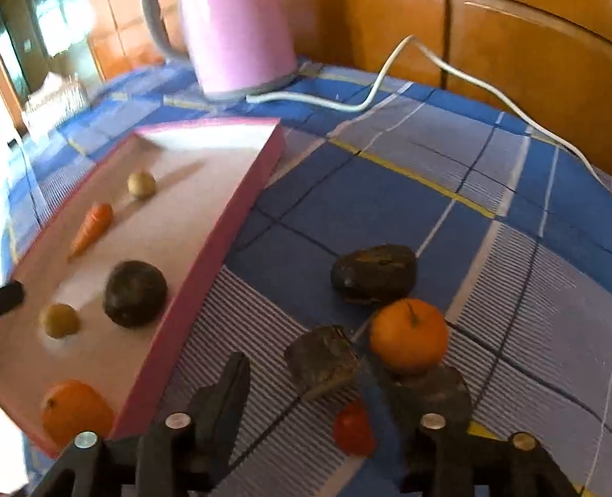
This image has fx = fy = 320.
From the camera's viewpoint, the farther of the spot at 360,70 and the tray located at 219,235 is the spot at 360,70.
The spot at 162,281 is at a depth of 17.4 centimetres.
Between the spot at 241,86 and the spot at 576,284, the one that lies farther from the camera is the spot at 241,86.
In camera coordinates, the spot at 41,237 has a depth of 21.6 centimetres.
In this photo, of the spot at 224,493 and the spot at 397,17, the one closer to the camera is the spot at 224,493.
